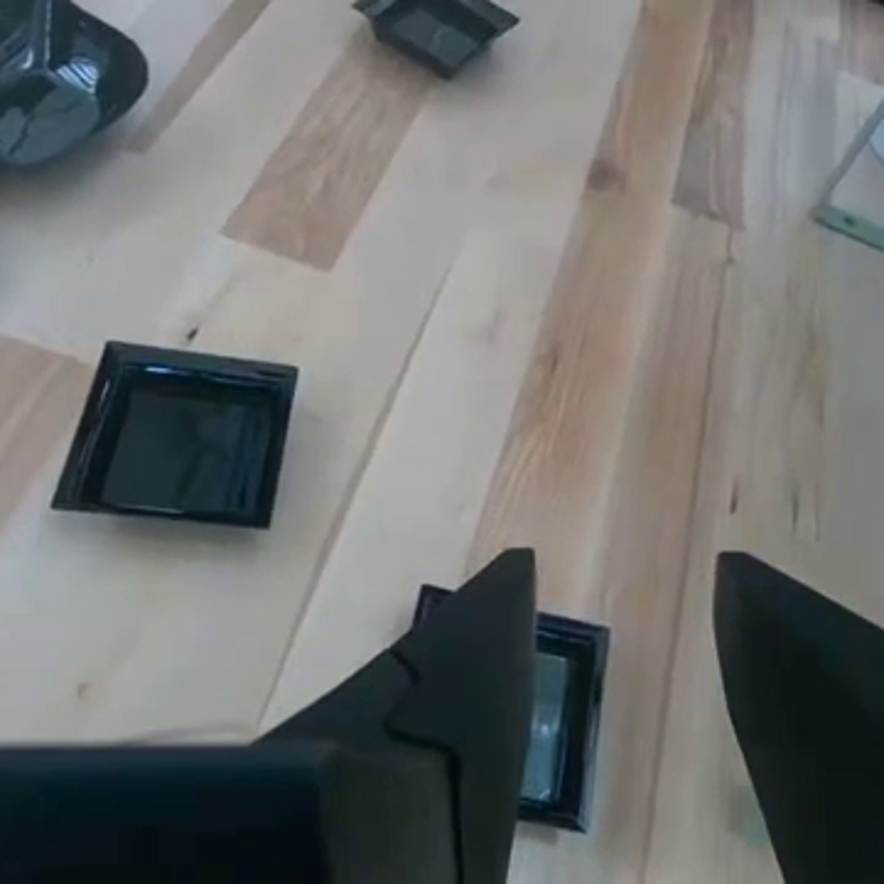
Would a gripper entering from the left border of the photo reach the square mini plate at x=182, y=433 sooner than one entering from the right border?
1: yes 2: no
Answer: 1
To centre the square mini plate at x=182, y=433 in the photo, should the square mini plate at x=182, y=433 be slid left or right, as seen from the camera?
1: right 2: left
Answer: 1
